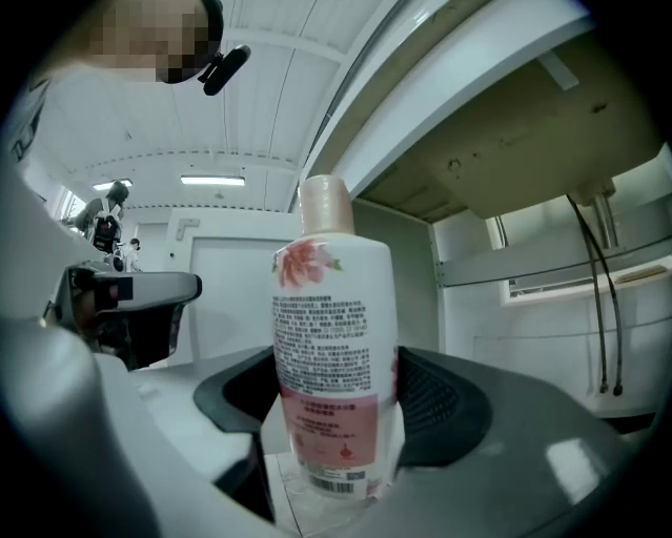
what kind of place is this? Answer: it's a white room with a panelled ceiling and strip lights, seen from beside an open cabinet-like space under a sink or counter.
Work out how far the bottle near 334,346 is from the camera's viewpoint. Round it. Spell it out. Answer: six centimetres
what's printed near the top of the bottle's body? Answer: a pink flower with green leaves
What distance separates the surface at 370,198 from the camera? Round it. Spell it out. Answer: thirty-nine centimetres
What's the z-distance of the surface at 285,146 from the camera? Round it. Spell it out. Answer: two hundred fifteen centimetres
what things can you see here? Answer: a bottle, gripper jaws, dark hoses, a white door, ceiling lights, people in the background
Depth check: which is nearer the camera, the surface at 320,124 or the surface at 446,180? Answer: the surface at 446,180
